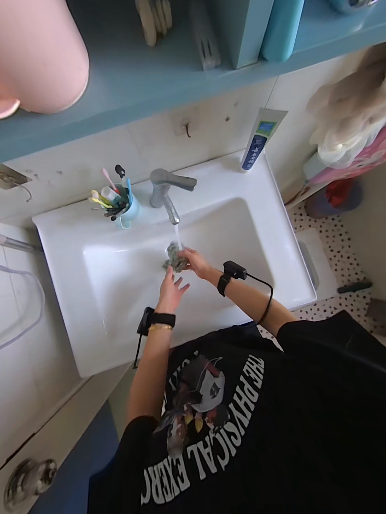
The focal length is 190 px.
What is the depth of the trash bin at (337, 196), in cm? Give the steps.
Edge pixels: (305, 209), (362, 189)
Real size ≈ 40.2 cm
Size in the image = √((362 - 305)² + (209 - 189)²) = 60 px
Distance = focal length × real size / size in the image = 190 × 40.2 / 60 = 127.3 cm
